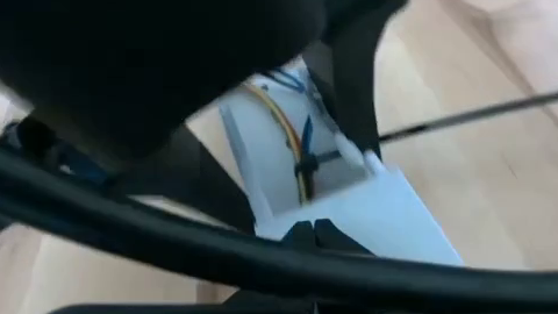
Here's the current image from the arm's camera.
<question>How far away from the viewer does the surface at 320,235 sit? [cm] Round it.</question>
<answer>~9 cm.</answer>
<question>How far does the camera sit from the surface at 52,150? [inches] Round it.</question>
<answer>~4 in.</answer>
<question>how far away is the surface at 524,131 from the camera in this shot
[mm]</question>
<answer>~165 mm.</answer>
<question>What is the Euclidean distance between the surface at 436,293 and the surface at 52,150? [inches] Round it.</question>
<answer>~4 in.</answer>
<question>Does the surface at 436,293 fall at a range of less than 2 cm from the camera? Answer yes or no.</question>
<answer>No.</answer>
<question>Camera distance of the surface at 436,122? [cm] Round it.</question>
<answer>~18 cm.</answer>
